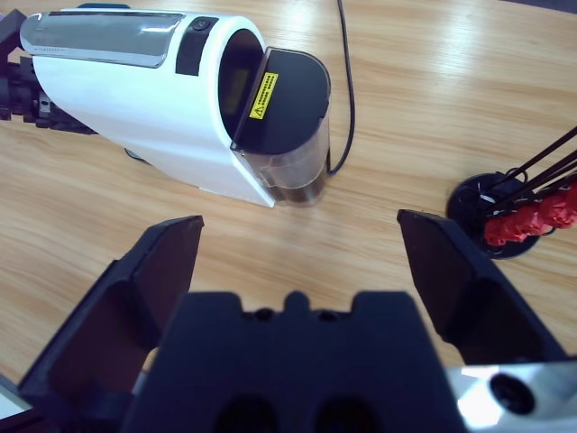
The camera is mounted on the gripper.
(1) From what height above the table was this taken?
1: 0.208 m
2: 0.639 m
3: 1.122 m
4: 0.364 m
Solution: 4
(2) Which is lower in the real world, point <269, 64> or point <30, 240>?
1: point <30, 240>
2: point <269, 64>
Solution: 1
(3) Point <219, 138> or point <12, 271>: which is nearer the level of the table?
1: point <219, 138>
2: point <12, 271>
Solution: 2
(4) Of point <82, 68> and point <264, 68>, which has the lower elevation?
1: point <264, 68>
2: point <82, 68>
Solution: 1
